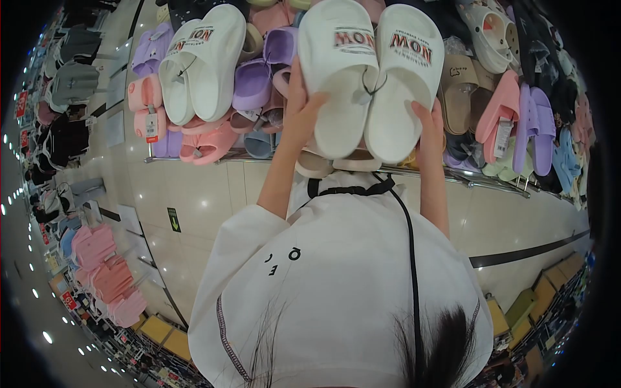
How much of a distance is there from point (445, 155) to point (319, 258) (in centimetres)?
59.0

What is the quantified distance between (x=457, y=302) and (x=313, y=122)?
0.963 feet

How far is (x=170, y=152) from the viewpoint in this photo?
598 millimetres

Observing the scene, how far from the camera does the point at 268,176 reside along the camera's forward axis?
0.315 meters

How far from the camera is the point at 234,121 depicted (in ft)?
1.614

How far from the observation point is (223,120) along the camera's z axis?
1.645ft

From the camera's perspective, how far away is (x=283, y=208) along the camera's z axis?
0.348 meters

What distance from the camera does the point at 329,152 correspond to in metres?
0.314

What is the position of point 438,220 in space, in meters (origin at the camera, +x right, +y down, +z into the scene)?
(0.244, 0.044, 0.283)

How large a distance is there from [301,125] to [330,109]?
5.8 cm

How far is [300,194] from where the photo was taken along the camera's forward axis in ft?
1.473

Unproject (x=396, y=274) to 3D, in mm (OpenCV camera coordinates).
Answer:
(100, 82, 175)

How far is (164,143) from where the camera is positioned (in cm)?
59.7

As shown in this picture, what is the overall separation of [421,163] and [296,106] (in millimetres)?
211

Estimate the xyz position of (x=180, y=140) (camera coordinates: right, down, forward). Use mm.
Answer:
(-407, -188, 580)

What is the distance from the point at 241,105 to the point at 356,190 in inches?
11.57

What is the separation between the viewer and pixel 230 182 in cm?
153.4
